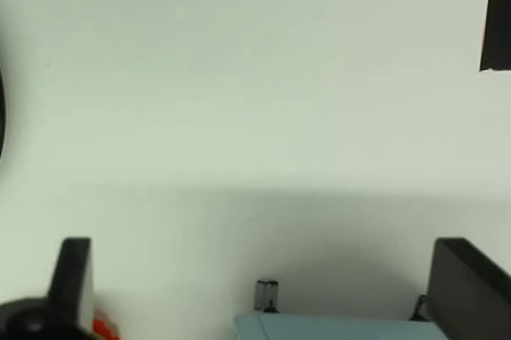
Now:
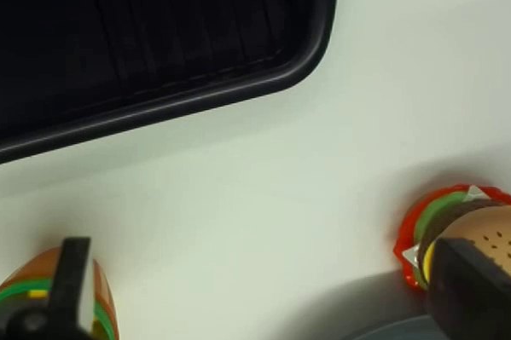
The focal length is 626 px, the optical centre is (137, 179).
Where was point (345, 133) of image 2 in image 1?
[3, 253]
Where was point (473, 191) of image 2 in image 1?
hidden
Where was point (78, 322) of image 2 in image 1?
on the gripper
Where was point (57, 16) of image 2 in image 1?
out of view
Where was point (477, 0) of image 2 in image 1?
[116, 186]
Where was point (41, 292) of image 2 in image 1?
out of view
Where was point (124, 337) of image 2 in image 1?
out of view
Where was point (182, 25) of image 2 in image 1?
out of view
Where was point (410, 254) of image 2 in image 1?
out of view
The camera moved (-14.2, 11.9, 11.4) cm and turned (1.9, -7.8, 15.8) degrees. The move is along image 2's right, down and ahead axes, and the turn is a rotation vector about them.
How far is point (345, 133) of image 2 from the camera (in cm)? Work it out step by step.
Same point in image 1: (3, 253)
Lens distortion: small
Corrected for the turn = (3, 253) rotated by (-1.9, 7.8, -15.8) degrees = (116, 294)
Parallax in x = 116 - 345 = -229 px
Pixels from centre = 116 - 137 = -21 px
Depth = (focal length · move right - pixels from centre · move ahead) / parallax = (626 · (-14.2) - (-21) · 11.4) / (-229) = (-8889.2 - (-239.4)) / (-229) = -8649.8 / (-229) = 37.8 cm
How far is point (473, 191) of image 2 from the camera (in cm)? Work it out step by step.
Same point in image 1: hidden, so can't triangulate
Depth ≈ 36.4 cm
